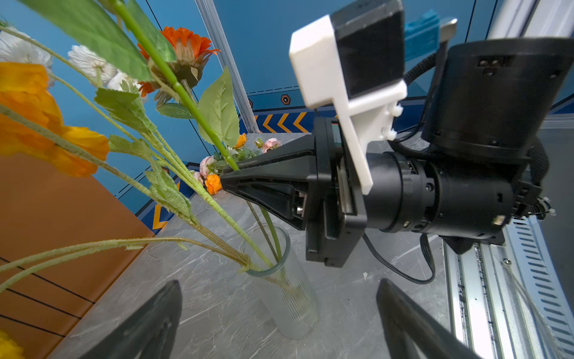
Input: how far r the fingers from the orange gerbera at pixel (x=190, y=45)
Use m.
Output: 0.266 meters
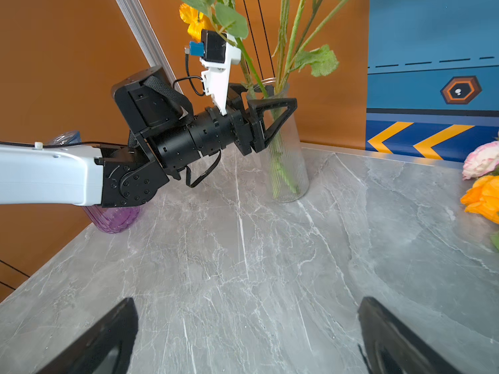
Input: how far r the fingers from the orange bloom at pixel (x=496, y=194)
Use m.
Output: 0.376 meters
